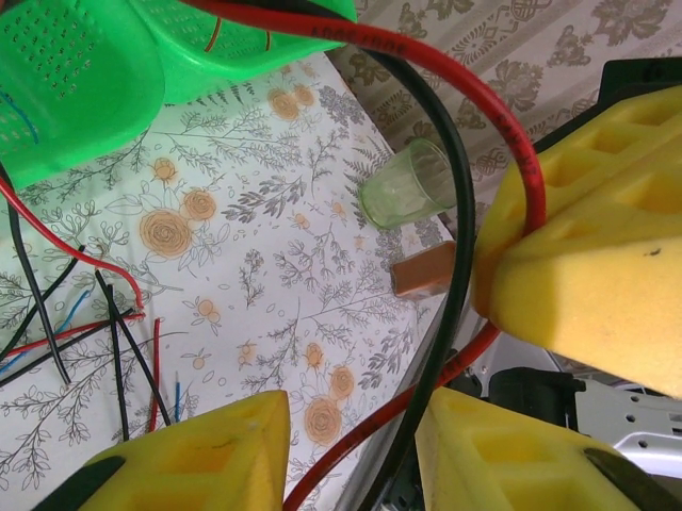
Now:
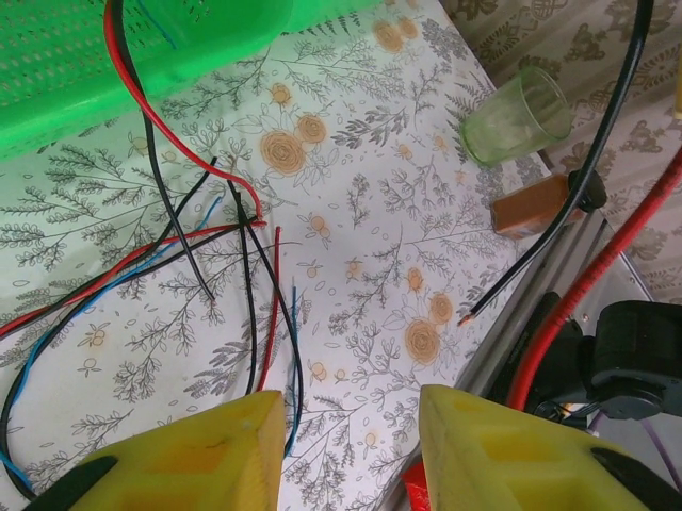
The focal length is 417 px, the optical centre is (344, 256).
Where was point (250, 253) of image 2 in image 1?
[125, 352]
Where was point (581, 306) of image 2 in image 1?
[479, 360]
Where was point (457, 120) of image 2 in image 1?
[356, 185]
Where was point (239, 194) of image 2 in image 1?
[110, 286]
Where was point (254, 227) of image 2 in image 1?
[129, 321]
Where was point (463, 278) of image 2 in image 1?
[364, 347]
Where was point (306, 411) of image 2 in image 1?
out of view
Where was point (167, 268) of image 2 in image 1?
[15, 384]
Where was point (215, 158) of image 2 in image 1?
[83, 246]
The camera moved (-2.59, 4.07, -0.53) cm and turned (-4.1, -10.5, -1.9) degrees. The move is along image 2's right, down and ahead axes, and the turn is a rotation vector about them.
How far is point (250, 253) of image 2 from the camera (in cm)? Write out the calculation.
Same point in image 1: (125, 352)
Lens distortion: small
Without the rotation = (125, 352) rotated by (4.1, 10.5, 1.9) degrees = (215, 310)
Parallax in y = 310 − 253 = 57 px
Pixels from centre = 310 − 256 = 54 px
Depth = (focal length × move down − pixels from centre × move ahead) ÷ parallax = (417 × 4.07 − 54 × (-0.53)) ÷ 57 = (1697.19 − (-28.62)) ÷ 57 = 1725.81 ÷ 57 = 30.3 cm
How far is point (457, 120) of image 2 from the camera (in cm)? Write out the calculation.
Same point in image 1: (356, 185)
Lens distortion: small
Without the rotation = (356, 185) rotated by (4.1, 10.5, 1.9) degrees = (438, 154)
Parallax in y = 154 − 120 = 34 px
Pixels from centre = 154 − 256 = -102 px
Depth = (focal length × move down − pixels from centre × move ahead) ÷ parallax = (417 × 4.07 − (-102) × (-0.53)) ÷ 34 = (1697.19 − 54.06) ÷ 34 = 1643.13 ÷ 34 = 48.3 cm
